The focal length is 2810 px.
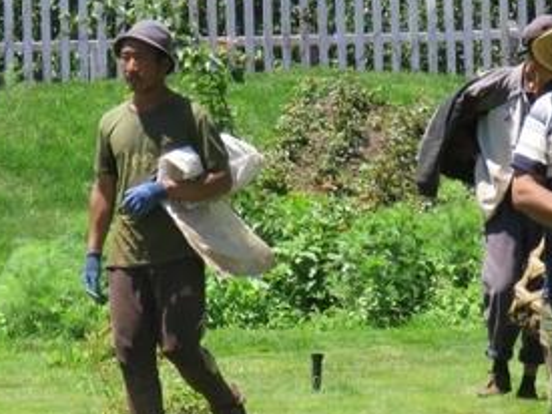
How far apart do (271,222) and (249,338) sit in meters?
1.25

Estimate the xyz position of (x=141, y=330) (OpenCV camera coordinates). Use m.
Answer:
(-0.56, 0.51, 11.61)

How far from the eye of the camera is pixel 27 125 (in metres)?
24.0

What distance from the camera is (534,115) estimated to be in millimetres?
9062

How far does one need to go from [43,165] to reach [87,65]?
9.78 ft

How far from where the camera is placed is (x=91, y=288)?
11.8 metres

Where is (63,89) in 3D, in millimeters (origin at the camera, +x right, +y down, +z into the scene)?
(-1896, -1047, 25017)

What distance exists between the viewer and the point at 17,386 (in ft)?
50.0

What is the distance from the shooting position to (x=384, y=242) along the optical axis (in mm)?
17891

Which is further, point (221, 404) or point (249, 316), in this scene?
point (249, 316)

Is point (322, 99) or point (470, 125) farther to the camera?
point (322, 99)

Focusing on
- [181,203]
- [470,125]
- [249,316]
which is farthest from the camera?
[249,316]

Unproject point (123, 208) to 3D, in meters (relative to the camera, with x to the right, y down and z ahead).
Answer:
(-0.62, 0.00, 11.43)

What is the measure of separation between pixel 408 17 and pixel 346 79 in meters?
2.16

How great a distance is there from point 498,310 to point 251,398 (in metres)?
1.41

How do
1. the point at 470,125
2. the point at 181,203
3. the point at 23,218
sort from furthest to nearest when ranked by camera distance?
the point at 23,218 → the point at 470,125 → the point at 181,203

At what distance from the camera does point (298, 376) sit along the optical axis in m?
15.2

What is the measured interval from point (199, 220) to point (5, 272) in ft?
21.4

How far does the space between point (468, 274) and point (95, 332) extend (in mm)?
3363

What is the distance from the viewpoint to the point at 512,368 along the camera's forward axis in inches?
578

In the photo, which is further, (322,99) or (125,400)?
(322,99)

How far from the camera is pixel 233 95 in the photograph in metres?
24.1

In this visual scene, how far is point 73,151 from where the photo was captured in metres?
23.4
